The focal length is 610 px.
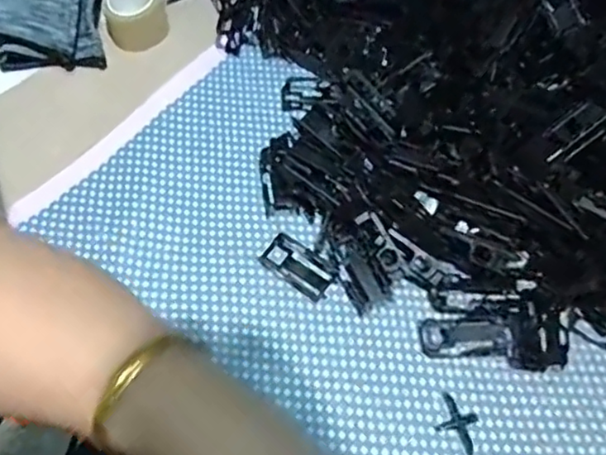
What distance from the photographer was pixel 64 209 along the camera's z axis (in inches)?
12.96

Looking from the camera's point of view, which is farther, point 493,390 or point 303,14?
point 303,14

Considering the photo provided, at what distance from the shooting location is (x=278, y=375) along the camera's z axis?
292 millimetres

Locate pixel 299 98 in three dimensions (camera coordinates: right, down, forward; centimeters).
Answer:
(-0.2, -7.9, 37.2)

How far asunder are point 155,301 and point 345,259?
100 millimetres

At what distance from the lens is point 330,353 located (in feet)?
0.981

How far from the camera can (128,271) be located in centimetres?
31.4

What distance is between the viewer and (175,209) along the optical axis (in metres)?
0.331

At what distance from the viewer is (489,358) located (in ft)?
0.993

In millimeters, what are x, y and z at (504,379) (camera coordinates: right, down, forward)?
(96, 73, 299)

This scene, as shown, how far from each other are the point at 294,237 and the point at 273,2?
6.17 inches

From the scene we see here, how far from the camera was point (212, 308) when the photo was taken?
0.306 m

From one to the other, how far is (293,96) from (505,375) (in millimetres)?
197

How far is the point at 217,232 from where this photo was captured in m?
0.327

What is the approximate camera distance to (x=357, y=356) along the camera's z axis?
11.79 inches

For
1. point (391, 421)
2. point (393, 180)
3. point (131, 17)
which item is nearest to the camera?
point (391, 421)

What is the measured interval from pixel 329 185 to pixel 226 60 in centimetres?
12.1

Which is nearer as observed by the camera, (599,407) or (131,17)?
(599,407)

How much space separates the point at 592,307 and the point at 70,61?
32.1 centimetres

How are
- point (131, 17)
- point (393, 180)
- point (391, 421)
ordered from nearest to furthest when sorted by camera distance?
point (391, 421) < point (393, 180) < point (131, 17)

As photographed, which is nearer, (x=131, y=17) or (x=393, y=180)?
(x=393, y=180)

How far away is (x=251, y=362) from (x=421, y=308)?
8.9 cm

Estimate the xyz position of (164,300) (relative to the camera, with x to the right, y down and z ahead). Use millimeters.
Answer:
(-71, 37, 308)
